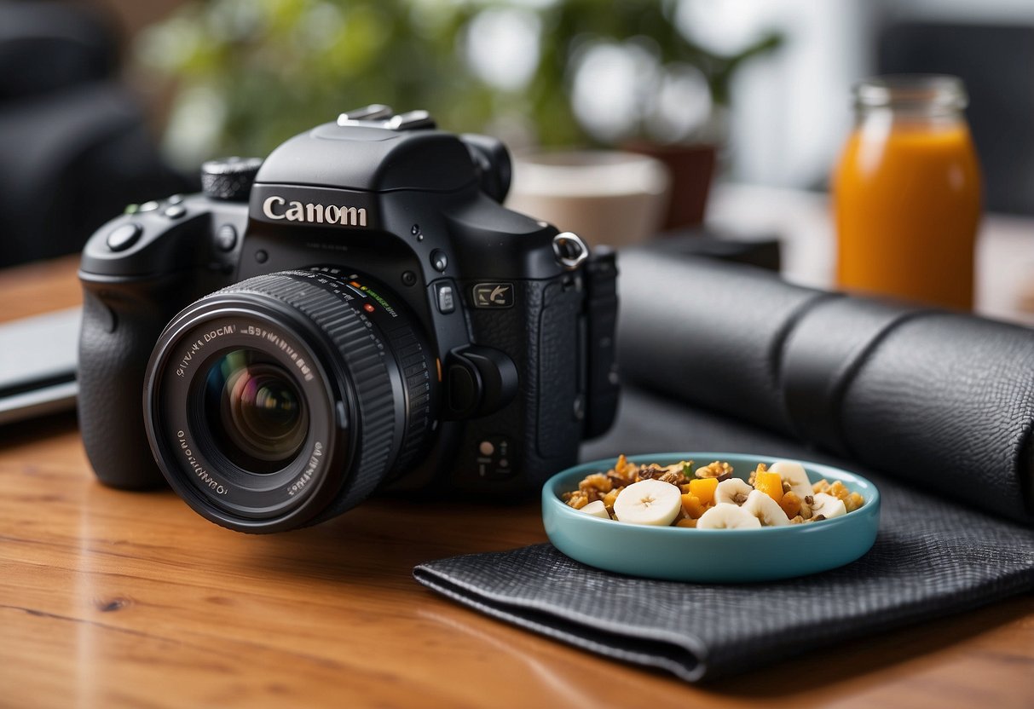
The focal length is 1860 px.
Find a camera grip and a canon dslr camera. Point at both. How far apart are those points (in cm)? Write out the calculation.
Camera grip: pixel (119, 377), depth ≈ 54.6 cm
Canon dslr camera: pixel (343, 330), depth ≈ 48.0 cm
Difference in the image plane ≈ 7.3 cm
Depth difference = 54.6 − 48.0 = 6.6 cm
Total distance = √(difference in the image plane² + depth difference²) = √(7.3² + 6.6²) = 9.8 cm
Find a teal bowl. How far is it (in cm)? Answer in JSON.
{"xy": [709, 543], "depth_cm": 45.8}
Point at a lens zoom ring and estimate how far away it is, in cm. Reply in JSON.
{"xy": [357, 368], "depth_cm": 47.8}
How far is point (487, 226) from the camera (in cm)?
52.5
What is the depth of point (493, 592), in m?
0.460
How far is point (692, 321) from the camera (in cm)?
60.7
